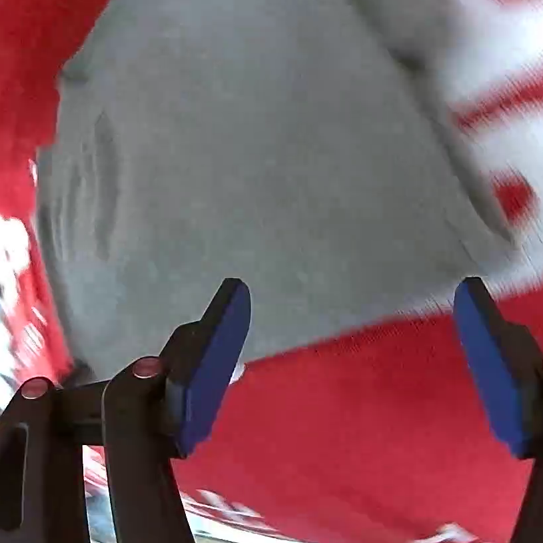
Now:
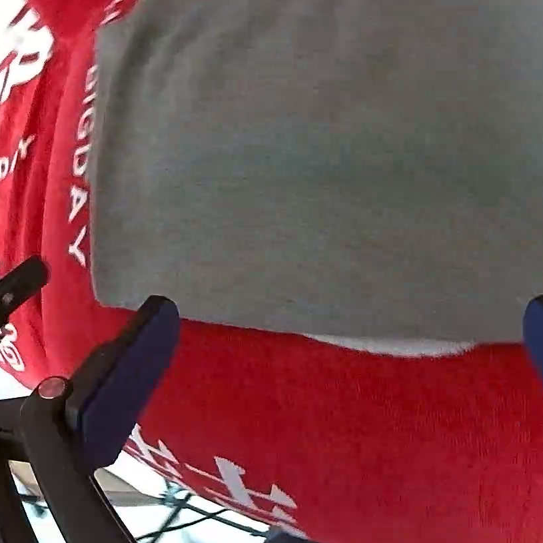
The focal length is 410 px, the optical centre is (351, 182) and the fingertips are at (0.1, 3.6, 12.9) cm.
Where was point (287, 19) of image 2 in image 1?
[93, 177]
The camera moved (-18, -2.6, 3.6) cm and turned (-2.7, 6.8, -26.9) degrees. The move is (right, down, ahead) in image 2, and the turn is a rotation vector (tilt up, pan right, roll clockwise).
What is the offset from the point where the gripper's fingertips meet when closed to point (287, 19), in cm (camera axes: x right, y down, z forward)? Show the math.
Match in image 1: (93, 177)
Lens distortion: too large to triangulate
Depth by eye: about 22.6 cm
Right of the camera: about -3.7 cm
Down from the camera: about -9.6 cm
Offset = (right, down, depth) - fingertips = (-3.7, -9.6, 22.6) - (0.1, 3.6, 12.9) = (-3.8, -13.2, 9.7) cm
Would the fingertips close on that exact spot? no
